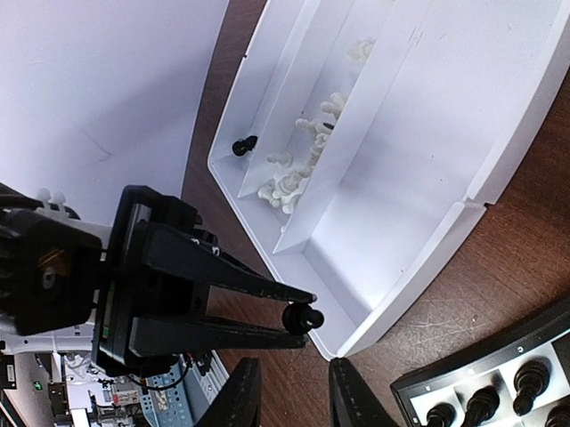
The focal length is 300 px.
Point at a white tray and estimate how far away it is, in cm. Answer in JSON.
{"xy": [456, 86], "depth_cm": 15.4}
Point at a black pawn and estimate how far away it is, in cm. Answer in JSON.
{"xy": [484, 404], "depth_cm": 11.3}
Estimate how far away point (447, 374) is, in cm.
14.0
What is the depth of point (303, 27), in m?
0.272
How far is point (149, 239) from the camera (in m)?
0.127
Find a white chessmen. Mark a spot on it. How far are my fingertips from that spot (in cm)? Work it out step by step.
Where the fingertips would meet: pixel (294, 373), depth: about 9.2 cm
White chessmen: pixel (283, 159), depth: about 28.3 cm
Ahead = object depth - fingertip depth = 28.3 - 9.2 = 19.1 cm
Right of the fingertips: about -0.7 cm
Down from the fingertips: about -10.3 cm
Straight-line distance = sqrt(ahead^2 + right^2 + down^2) = sqrt(19.1^2 + (-0.7)^2 + (-10.3)^2) = 21.7 cm
